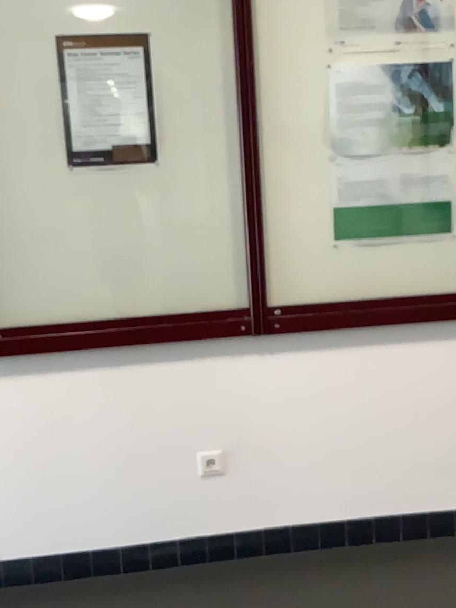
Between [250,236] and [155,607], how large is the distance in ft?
3.96

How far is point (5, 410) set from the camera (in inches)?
111

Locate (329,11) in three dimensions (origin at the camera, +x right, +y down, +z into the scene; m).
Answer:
(0.32, -0.93, 2.66)

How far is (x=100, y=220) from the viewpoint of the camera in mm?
2720

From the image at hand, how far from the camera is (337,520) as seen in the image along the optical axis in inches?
119

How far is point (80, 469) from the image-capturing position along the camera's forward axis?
9.47 feet

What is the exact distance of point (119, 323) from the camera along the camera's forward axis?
9.14 feet

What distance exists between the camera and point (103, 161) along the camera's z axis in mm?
2680

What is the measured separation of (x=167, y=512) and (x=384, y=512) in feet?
2.51

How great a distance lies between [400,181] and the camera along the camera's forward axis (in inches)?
110

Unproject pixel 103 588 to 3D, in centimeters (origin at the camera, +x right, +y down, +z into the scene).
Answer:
(-40, 93, 284)

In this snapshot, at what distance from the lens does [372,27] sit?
2.68 metres

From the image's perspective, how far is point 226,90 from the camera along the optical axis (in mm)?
2680

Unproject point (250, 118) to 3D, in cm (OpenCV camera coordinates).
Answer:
(7, -60, 270)

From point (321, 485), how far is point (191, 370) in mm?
619
